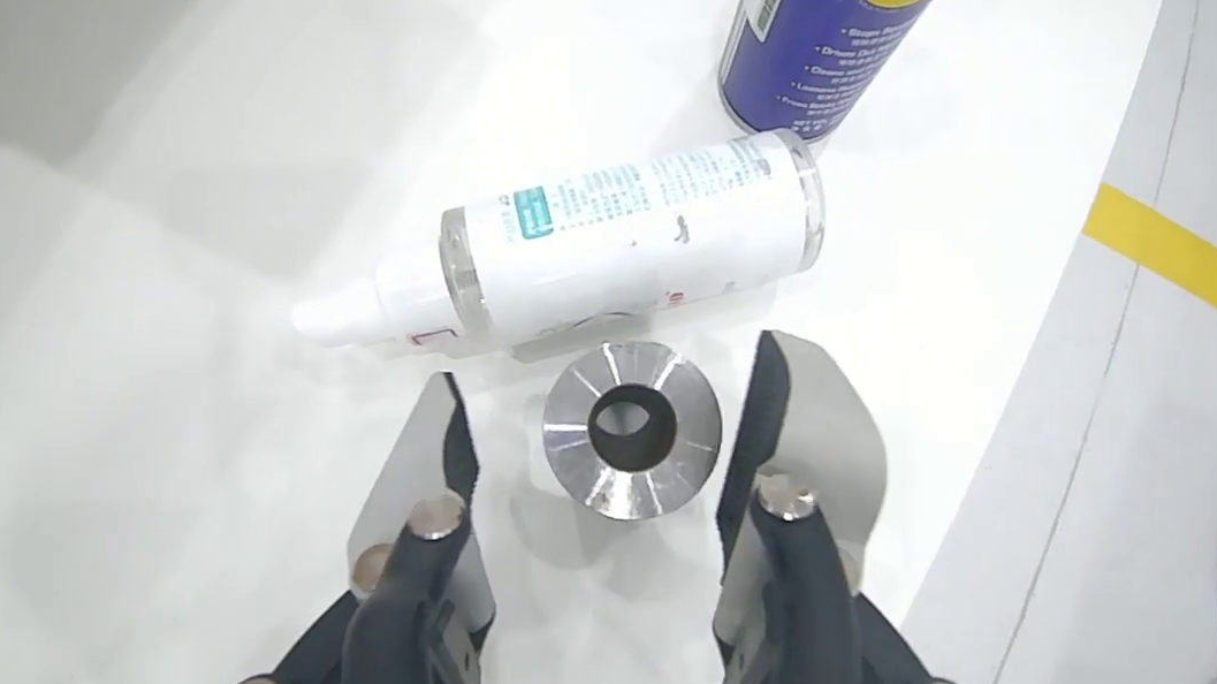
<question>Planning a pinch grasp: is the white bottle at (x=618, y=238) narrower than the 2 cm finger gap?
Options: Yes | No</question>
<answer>No</answer>
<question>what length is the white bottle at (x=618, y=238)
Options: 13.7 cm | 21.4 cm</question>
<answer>13.7 cm</answer>
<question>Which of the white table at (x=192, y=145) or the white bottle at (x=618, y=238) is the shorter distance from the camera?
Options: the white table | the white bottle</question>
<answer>the white bottle</answer>
